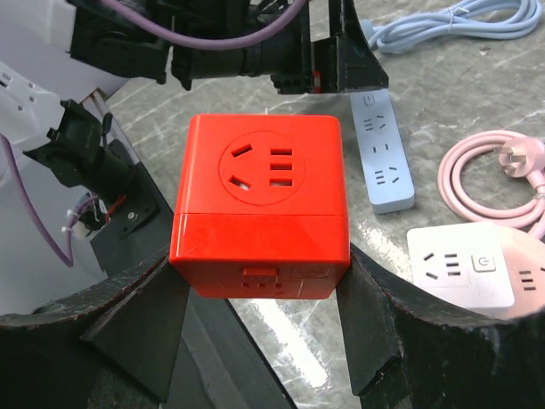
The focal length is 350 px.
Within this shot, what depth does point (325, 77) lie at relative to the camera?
13.16 inches

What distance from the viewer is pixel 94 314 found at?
0.073m

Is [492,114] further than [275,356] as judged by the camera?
Yes

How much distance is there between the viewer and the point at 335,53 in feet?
1.031

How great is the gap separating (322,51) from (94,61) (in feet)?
0.665

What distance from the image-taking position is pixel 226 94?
0.553 metres

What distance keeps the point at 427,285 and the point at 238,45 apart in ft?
0.766

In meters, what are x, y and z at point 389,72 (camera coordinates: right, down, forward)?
(0.150, -0.169, 0.445)

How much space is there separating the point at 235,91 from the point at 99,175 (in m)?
0.236

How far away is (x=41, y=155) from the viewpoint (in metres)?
0.419

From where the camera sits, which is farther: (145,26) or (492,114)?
(492,114)

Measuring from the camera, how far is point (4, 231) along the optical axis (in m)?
0.623

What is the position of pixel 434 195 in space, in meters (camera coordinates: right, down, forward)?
(0.164, -0.009, 0.354)

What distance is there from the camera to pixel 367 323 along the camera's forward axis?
92mm

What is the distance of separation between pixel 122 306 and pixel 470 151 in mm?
361

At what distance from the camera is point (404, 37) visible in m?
0.438

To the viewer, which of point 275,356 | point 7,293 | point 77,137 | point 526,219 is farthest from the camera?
point 7,293

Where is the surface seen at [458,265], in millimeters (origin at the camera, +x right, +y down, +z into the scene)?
(126, 42, 235)

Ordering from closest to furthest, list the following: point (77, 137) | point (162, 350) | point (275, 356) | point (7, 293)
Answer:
1. point (162, 350)
2. point (275, 356)
3. point (77, 137)
4. point (7, 293)

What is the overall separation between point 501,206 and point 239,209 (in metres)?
0.307

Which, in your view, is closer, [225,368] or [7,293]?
[225,368]

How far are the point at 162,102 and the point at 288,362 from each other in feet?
1.560

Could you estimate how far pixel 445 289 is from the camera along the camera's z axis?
0.233 meters
